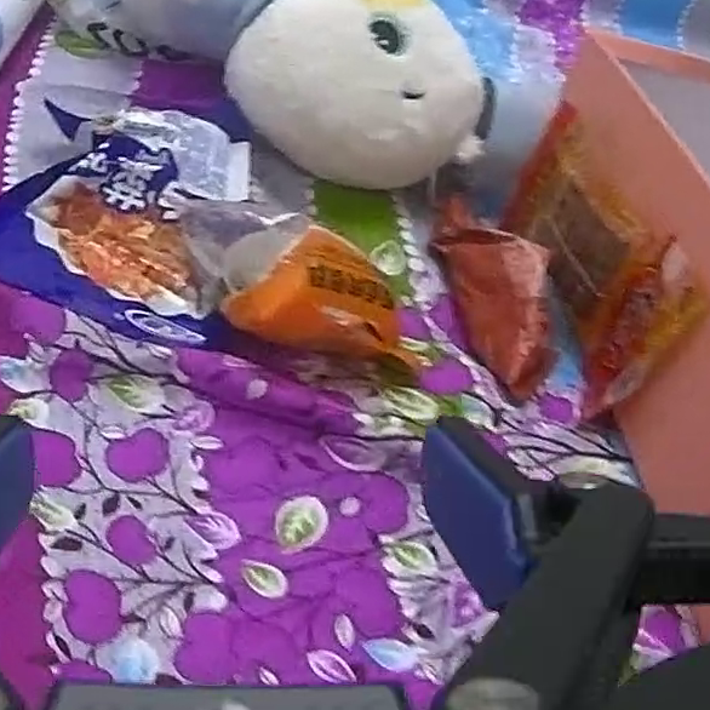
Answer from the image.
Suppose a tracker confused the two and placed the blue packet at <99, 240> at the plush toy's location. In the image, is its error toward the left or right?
Right.
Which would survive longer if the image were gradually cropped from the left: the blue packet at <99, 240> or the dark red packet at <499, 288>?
The dark red packet.
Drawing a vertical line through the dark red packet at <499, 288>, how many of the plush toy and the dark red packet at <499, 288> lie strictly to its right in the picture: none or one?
None.
